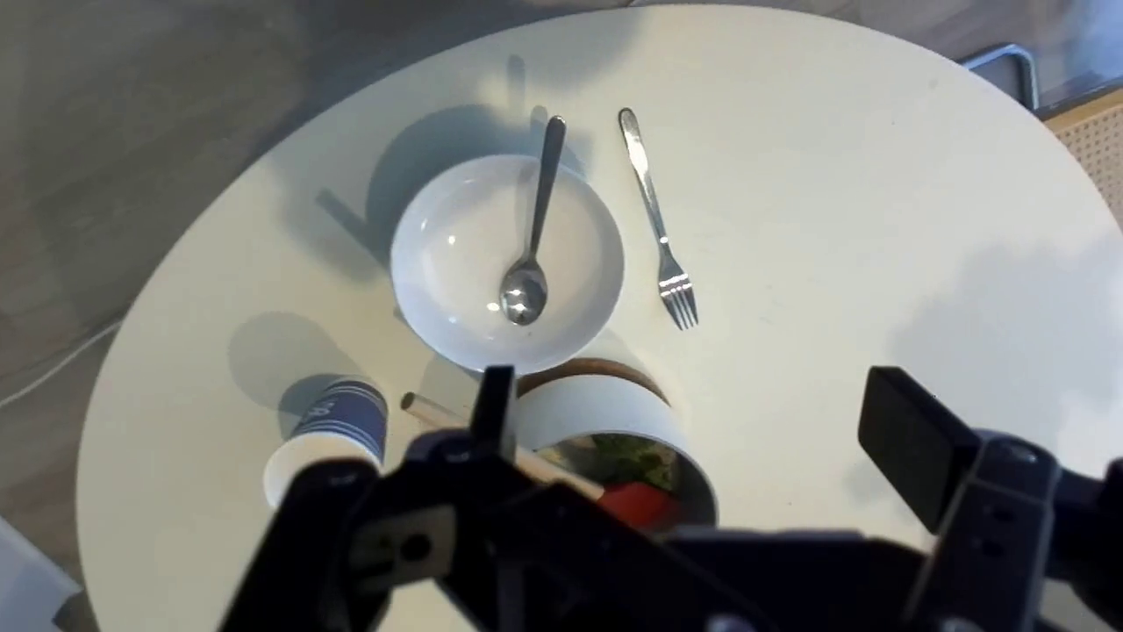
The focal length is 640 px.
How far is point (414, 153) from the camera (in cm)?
49.6
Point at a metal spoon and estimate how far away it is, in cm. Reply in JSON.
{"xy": [540, 206], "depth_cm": 47.3}
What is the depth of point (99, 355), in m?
1.30
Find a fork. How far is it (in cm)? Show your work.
Pixel: (654, 211)
Opposite edges: (633, 112), (685, 329)
Size in the image = sqrt((685 - 633)^2 + (329 - 112)^2) = 223 px
Physical size ≈ 19.4 cm
Distance from the camera = focal length * physical size / size in the image = 640 * 19.4 / 223 = 55.7 cm
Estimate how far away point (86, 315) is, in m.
1.27
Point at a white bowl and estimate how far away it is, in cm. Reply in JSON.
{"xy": [456, 255], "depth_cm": 51.6}
